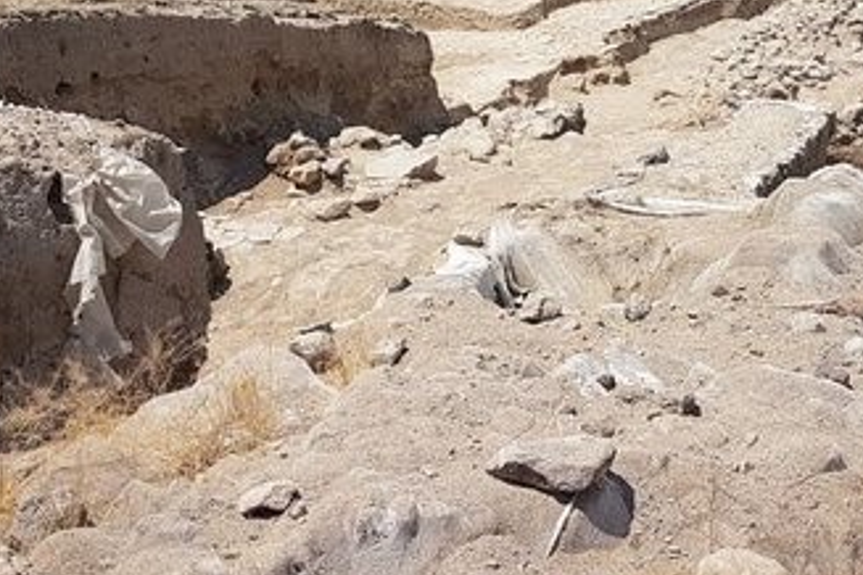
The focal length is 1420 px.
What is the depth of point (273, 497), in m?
4.03
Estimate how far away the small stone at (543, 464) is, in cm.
404.7
